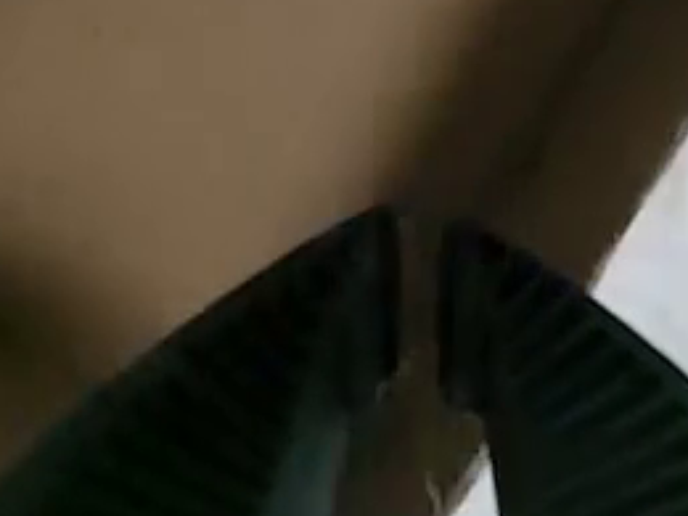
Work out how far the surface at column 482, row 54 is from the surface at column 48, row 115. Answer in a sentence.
It's about 7.4 centimeters.
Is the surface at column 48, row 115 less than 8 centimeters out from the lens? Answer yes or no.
No
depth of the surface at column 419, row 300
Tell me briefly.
21.1 centimeters.
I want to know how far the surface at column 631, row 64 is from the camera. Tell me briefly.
Estimated at 17.8 centimeters.
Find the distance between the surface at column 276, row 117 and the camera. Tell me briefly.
Estimated at 20.6 centimeters.
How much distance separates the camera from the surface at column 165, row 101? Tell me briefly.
Approximately 20.6 centimeters.
